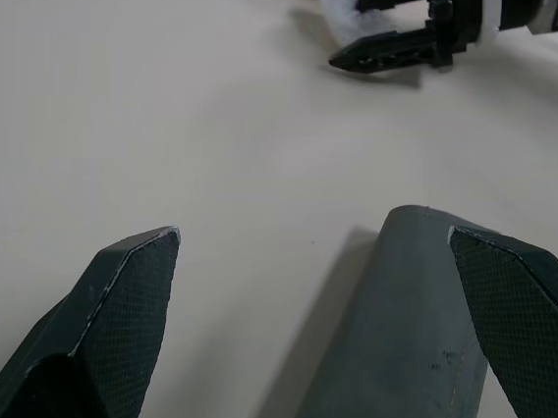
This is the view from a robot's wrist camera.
Compared with point (377, 383), is point (520, 329) farther from the camera? Return JSON.
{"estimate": false}
Compare the depth of the case near (397, 342) and point (497, 321). Which is farther? Return JSON.
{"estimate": "case near (397, 342)"}
From where this photo was taken, how far away is point (415, 34)? In inches, please. Return JSON.
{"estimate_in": 10.3}
